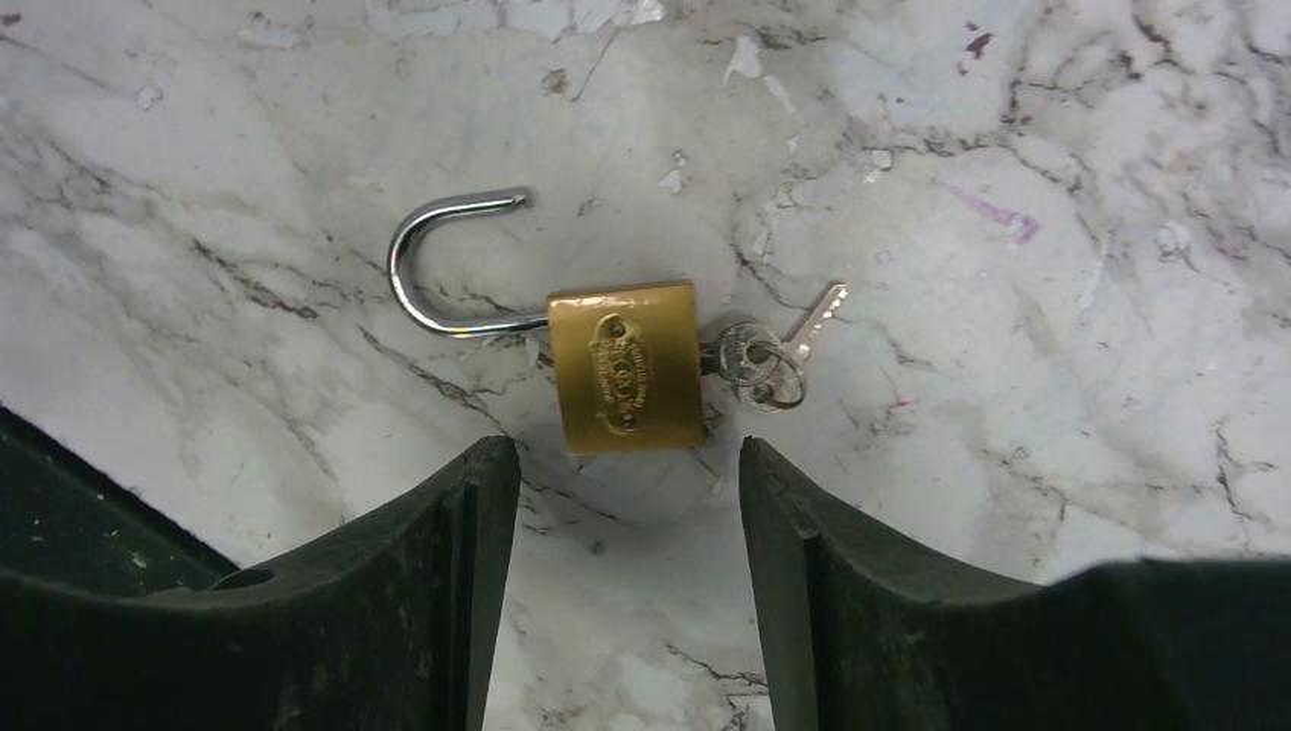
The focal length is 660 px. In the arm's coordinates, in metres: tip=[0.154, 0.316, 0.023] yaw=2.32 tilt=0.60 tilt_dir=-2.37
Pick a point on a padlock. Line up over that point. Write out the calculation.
Padlock: pixel (624, 331)
Spot straight below the gripper: (625, 453)
Error right in the image ≈ 0.000 m
Error up in the image ≈ 0.028 m
Image right, in the arm's axes = (cos(yaw), sin(yaw)) = (cos(2.32), sin(2.32)) = (-0.681, 0.732)
Image up, in the arm's axes = (-sin(yaw), cos(yaw)) = (-0.732, -0.681)
Move = error right × image right + error up × image up = 0.000 × (-0.681, 0.732) + 0.028 × (-0.732, -0.681) = (-0.020, -0.019) m
Goal = tip + move = (0.154, 0.316) + (-0.020, -0.019) = (0.134, 0.297) m
Distance to move = √((-0.020)² + (-0.019)²) = 0.028 m
Lined up before moving (within 0.02 m)? 0.028 ≥ 0.02, so no
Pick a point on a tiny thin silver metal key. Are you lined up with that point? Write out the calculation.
Tiny thin silver metal key: pixel (781, 392)
Spot straight below the gripper: (625, 453)
Error right in the image ≈ 0.036 m
Error up in the image ≈ 0.011 m
Image right, in the arm's axes = (cos(yaw), sin(yaw)) = (cos(2.32), sin(2.32)) = (-0.681, 0.732)
Image up, in the arm's axes = (-sin(yaw), cos(yaw)) = (-0.732, -0.681)
Move = error right × image right + error up × image up = 0.036 × (-0.681, 0.732) + 0.011 × (-0.732, -0.681) = (-0.033, 0.019) m
Goal = tip + move = (0.154, 0.316) + (-0.033, 0.019) = (0.121, 0.335) m
Distance to move = √((-0.033)² + 0.019²) = 0.038 m
Lined up (within 0.02 m)? 0.038 ≥ 0.02, so no
